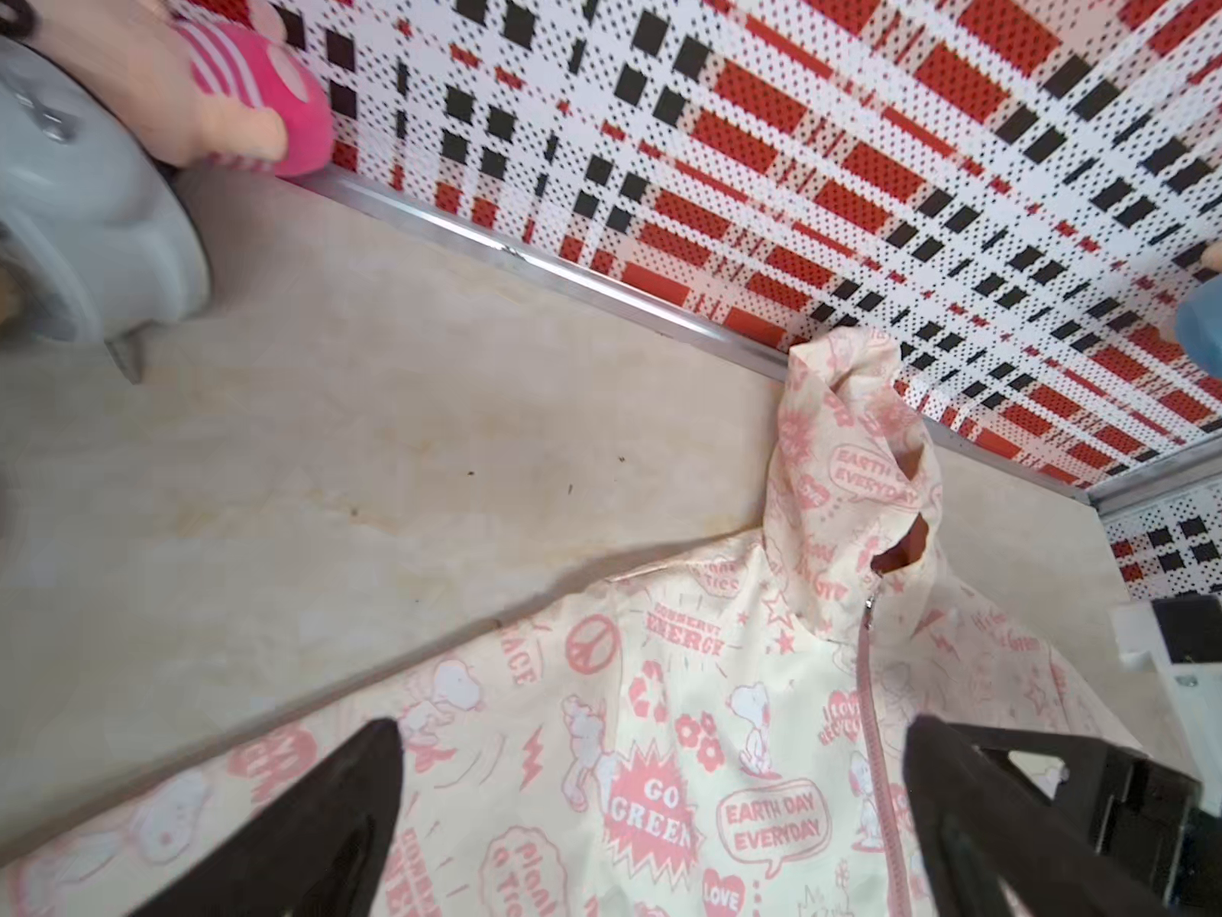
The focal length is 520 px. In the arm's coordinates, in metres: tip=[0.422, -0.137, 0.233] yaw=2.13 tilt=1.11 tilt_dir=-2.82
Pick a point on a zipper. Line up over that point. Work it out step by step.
Zipper: at (898, 870)
Going straight down, the gripper lands at: (472, 791)
Offset right in the picture ≈ 0.268 m
Offset up in the picture ≈ -0.036 m
Picture right, in the arm's axes = (cos(yaw), sin(yaw)) = (cos(2.13), sin(2.13)) = (-0.531, 0.848)
Picture up, in the arm's axes = (-sin(yaw), cos(yaw)) = (-0.848, -0.531)
Move = offset right × picture right + offset up × picture up = 0.268 × (-0.531, 0.848) + (-0.036) × (-0.848, -0.531) = (-0.112, 0.246) m
New position = tip + move = (0.422, -0.137) + (-0.112, 0.246) = (0.310, 0.109) m
Distance to move = √((-0.112)² + 0.246²) = 0.270 m
Lined up already (within 0.02 m)? 0.270 ≥ 0.02, so no
